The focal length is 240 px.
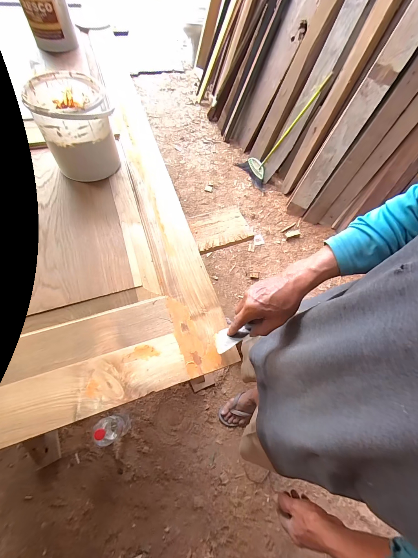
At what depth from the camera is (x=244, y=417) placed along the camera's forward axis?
1.065 m

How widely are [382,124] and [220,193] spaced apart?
100.9 cm

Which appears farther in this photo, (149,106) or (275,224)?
(149,106)

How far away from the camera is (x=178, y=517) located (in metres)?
0.916

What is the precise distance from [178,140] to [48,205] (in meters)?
1.769

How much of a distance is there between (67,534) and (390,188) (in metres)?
2.291

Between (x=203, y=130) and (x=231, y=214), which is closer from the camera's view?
(x=231, y=214)

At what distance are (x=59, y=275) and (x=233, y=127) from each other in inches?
80.69

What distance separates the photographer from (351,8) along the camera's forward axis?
1206 mm

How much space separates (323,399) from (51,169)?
870 mm

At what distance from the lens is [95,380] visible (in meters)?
0.447

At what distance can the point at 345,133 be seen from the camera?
4.407 feet

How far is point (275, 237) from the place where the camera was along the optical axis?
1618mm

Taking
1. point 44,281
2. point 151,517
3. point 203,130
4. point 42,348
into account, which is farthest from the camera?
point 203,130

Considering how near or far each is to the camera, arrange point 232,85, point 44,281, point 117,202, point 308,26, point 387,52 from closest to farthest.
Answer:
1. point 44,281
2. point 117,202
3. point 387,52
4. point 308,26
5. point 232,85

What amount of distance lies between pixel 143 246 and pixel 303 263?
15.41 inches

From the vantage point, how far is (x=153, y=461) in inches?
38.73

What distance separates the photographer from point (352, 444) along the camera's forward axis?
228mm

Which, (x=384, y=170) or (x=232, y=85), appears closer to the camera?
(x=384, y=170)

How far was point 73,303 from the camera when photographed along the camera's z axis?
1.689ft

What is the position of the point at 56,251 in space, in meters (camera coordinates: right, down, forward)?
(-0.372, -0.067, 0.580)

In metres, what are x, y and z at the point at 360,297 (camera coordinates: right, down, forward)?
(0.165, 0.020, 0.259)

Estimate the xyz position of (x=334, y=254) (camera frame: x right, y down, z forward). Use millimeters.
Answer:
(194, -38, 369)
